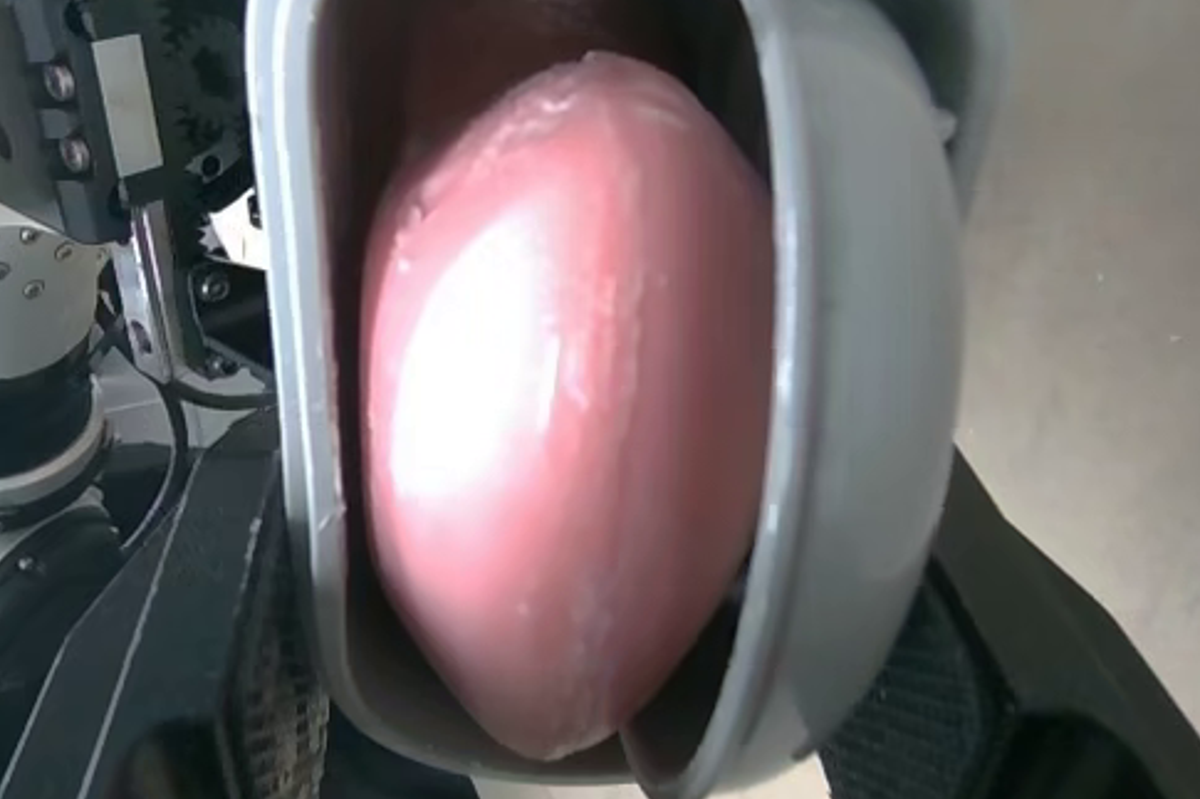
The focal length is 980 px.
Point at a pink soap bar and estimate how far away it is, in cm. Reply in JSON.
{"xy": [567, 298], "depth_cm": 5.4}
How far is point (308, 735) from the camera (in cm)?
6.9
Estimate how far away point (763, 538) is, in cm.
5.4
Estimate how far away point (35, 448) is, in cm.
29.6
